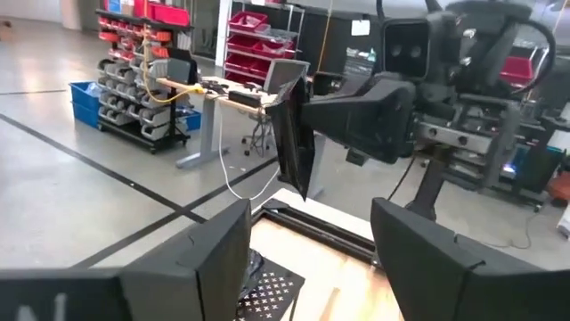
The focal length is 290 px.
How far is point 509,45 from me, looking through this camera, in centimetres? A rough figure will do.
Estimated at 25 cm.
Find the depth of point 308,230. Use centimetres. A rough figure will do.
Its depth is about 75 cm.
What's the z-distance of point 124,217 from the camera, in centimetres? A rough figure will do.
Its depth is about 197 cm.
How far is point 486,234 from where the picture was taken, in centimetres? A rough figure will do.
253 cm, roughly.
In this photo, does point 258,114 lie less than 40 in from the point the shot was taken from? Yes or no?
no
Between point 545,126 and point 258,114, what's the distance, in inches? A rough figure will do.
It comes to 126 in.
